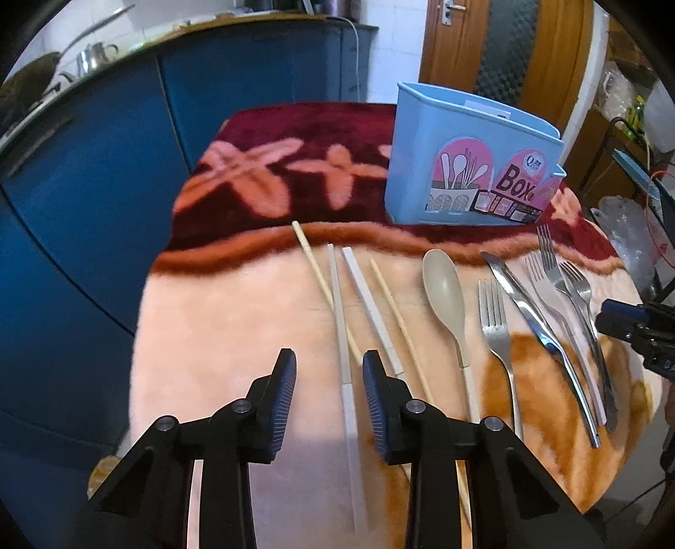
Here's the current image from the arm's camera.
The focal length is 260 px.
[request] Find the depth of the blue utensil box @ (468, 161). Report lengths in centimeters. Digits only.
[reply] 15.4
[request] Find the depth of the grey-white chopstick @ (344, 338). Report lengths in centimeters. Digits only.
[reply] 14.7
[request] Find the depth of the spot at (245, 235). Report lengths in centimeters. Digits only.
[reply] 18.9
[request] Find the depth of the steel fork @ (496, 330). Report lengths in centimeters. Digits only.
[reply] 15.2
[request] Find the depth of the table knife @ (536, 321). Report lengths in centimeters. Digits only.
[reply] 15.1
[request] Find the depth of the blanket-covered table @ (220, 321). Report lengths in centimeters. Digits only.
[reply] 15.4
